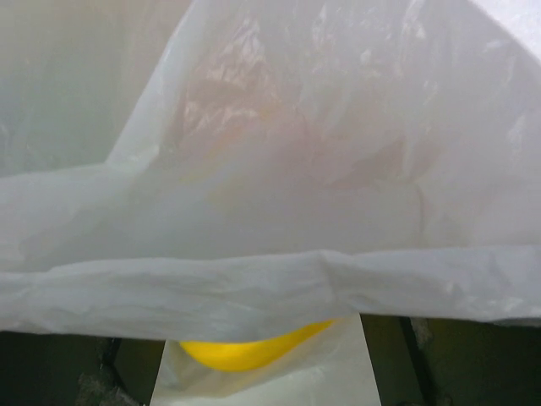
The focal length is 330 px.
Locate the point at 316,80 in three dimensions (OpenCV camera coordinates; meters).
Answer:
(0.034, -0.087, 0.234)

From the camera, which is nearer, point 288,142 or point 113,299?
point 113,299

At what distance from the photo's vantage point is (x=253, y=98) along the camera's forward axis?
0.767 ft

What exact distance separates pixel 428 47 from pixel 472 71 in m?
0.033

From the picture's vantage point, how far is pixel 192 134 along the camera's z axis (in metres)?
0.224

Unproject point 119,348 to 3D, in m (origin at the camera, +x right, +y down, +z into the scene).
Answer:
(-0.040, 0.039, 0.088)

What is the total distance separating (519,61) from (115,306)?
0.268 metres

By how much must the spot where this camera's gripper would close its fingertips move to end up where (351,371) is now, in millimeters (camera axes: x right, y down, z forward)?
(50, 78, 44)

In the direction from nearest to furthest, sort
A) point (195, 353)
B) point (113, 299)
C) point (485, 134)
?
point (113, 299)
point (195, 353)
point (485, 134)

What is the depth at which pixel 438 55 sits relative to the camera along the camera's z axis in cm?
22.7

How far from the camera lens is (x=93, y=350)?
7.5 cm

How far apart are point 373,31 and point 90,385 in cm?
25.6

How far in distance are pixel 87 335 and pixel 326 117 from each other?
0.648ft

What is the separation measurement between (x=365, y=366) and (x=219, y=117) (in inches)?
7.26

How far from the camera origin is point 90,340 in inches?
2.92

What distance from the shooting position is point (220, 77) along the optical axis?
232 millimetres

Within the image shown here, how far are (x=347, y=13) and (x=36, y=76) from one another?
216 mm

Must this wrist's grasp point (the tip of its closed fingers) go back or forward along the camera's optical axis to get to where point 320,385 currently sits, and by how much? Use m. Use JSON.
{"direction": "forward", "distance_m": 0.043}

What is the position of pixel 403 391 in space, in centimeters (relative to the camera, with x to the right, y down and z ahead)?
(3.8, 5.2, 9.1)

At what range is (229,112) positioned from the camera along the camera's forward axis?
231 mm

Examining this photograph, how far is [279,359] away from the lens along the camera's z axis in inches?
7.60

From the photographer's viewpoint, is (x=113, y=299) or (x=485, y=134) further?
(x=485, y=134)

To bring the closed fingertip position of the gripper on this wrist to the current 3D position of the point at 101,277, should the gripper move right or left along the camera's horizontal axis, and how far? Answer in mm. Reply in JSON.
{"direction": "left", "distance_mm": 45}

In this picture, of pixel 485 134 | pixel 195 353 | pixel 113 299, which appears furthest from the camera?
pixel 485 134

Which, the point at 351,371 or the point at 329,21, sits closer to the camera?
the point at 351,371

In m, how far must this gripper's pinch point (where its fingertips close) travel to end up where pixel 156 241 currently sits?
0.049

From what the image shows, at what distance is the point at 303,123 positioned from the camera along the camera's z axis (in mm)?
230
